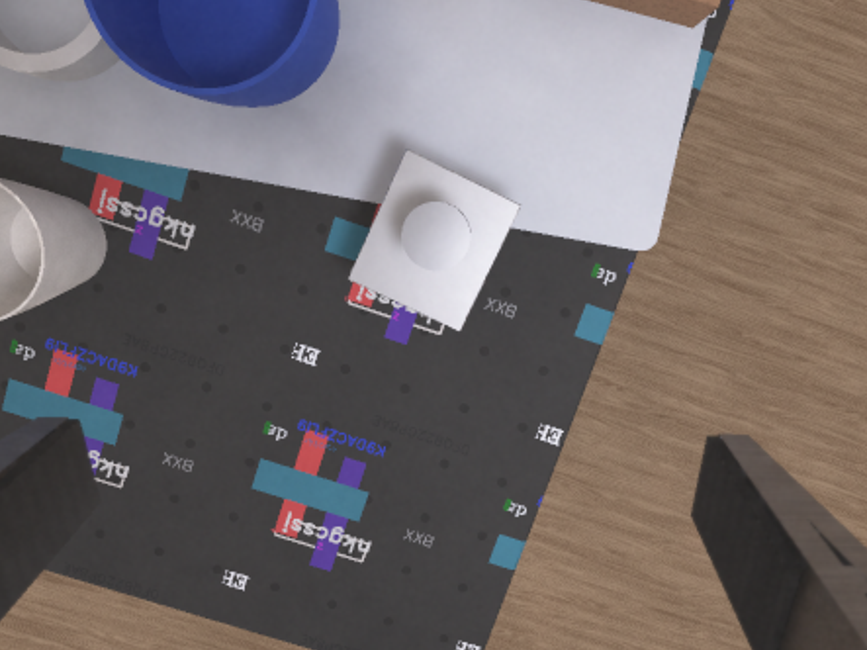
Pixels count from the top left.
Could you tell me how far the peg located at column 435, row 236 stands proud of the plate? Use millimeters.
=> About 28 mm.
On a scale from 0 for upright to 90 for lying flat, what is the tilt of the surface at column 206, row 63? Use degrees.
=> About 90 deg.
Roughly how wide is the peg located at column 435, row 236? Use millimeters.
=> About 32 mm.
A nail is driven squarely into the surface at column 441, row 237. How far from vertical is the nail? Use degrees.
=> About 0 deg.
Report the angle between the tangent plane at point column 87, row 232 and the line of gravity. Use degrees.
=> About 10 deg.
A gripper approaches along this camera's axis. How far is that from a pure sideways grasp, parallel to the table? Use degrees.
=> About 78 deg.
